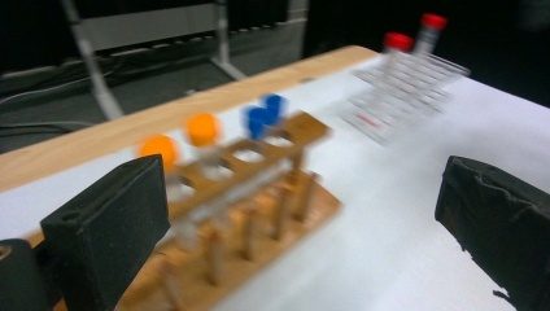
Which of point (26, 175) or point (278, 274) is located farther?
point (26, 175)

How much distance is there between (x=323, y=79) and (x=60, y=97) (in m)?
1.60

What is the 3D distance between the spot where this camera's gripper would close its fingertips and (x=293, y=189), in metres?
0.17

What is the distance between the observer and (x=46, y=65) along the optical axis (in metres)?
1.69

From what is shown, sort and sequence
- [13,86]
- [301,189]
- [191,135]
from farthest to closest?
[13,86]
[301,189]
[191,135]

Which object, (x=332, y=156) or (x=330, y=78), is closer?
(x=332, y=156)

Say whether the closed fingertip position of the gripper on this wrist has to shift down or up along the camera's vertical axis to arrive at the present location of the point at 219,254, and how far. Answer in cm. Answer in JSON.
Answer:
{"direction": "down", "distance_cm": 5.6}

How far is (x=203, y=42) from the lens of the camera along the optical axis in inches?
85.53

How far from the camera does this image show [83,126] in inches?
52.63

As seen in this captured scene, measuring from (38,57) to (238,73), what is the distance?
1170 millimetres

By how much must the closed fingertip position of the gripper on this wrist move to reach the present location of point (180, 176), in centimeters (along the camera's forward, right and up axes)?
(7.2, -7.1, -0.6)

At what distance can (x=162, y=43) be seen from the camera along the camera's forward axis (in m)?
2.01

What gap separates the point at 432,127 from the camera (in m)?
0.41

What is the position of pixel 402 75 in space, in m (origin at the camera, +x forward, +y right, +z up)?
(0.375, 0.170, 0.107)

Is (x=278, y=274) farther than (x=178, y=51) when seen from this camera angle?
No

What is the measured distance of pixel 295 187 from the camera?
0.28 m

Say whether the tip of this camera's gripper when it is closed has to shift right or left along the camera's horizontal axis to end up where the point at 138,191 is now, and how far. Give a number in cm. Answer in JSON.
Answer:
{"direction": "left", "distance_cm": 4.5}

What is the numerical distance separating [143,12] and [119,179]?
1.70 meters

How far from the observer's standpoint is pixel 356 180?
1.046 ft

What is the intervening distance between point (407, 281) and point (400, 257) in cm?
2.2

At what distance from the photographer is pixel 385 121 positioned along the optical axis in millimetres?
362

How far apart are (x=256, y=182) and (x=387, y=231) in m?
0.14

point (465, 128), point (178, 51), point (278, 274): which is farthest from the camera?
point (178, 51)

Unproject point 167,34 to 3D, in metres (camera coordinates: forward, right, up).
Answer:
(1.588, -0.607, 0.690)

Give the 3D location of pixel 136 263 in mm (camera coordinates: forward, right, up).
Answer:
(72, -36, -28)

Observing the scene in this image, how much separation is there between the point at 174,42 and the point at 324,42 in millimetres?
1154

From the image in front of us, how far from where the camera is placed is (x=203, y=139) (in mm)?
168
